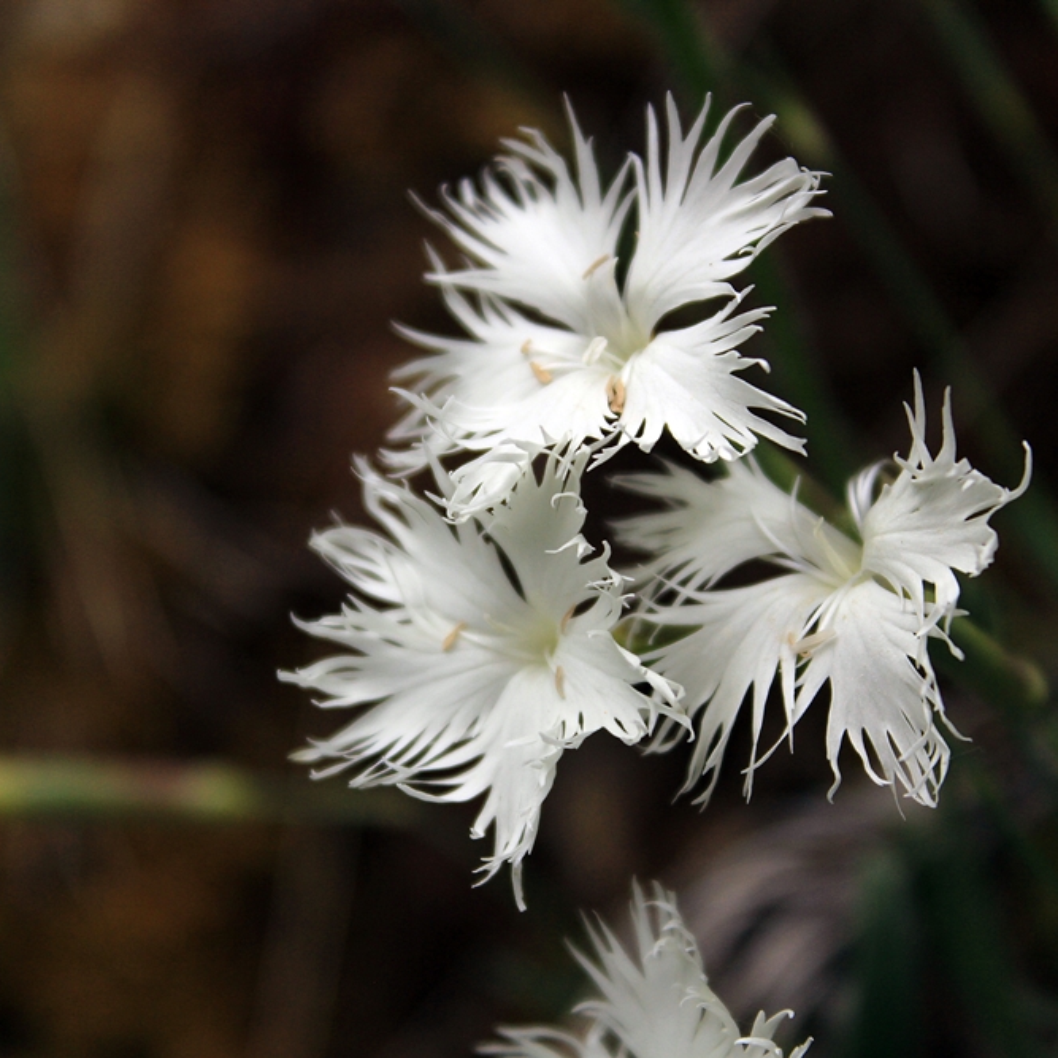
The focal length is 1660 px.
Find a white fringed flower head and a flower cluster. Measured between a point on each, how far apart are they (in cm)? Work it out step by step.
White fringed flower head: at (478, 651), depth ≈ 11.4 cm
Flower cluster: at (513, 506), depth ≈ 10.5 cm
Offset across the image ≈ 1.0 cm
Depth offset = 11.4 - 10.5 = 0.9 cm
Total distance = sqrt(offset across the image^2 + depth offset^2) = sqrt(1.0^2 + 0.9^2) = 1.3 cm
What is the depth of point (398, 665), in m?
0.114
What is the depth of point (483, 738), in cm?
11.1
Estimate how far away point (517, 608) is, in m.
0.112
